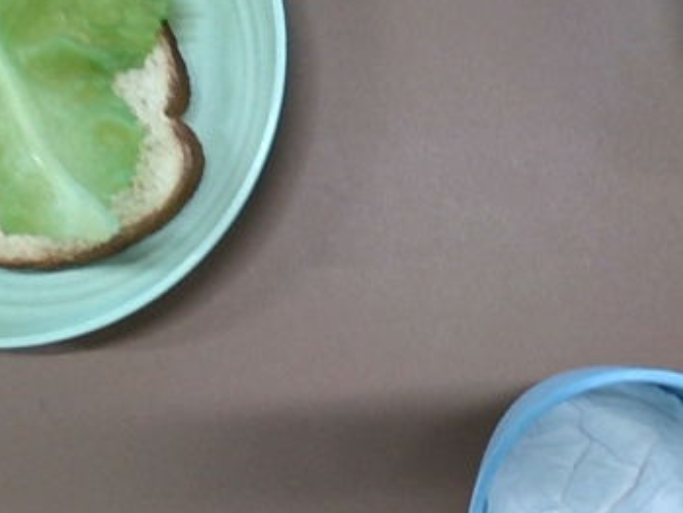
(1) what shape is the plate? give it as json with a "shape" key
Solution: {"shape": "round"}
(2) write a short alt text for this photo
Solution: bread with lettuce on a plate, near a blue container
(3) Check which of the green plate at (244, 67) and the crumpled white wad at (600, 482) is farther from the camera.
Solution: green plate
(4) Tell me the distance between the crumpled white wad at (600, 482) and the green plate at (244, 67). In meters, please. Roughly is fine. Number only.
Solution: 0.19
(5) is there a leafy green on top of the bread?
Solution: yes, there's a green leaf lying on the bread.
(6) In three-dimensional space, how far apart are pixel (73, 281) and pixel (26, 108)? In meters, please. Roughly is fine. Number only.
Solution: 0.07
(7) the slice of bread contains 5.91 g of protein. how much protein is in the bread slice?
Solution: 5.91 g
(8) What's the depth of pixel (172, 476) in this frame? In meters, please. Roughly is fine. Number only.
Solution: 0.29
